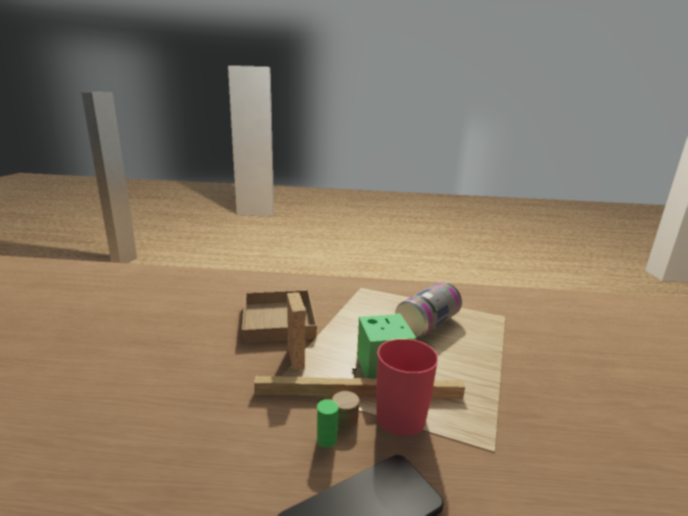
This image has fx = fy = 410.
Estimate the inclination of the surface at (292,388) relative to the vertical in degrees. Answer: 1 deg
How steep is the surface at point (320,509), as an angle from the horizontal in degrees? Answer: 0 deg
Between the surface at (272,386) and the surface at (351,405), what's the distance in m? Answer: 0.114m
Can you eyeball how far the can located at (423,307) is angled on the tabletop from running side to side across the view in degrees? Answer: 47 deg
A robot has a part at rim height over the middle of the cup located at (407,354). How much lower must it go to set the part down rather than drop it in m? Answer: 0.083m
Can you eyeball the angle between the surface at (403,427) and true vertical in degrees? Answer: 4 deg
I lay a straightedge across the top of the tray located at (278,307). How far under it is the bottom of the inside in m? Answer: 0.024m
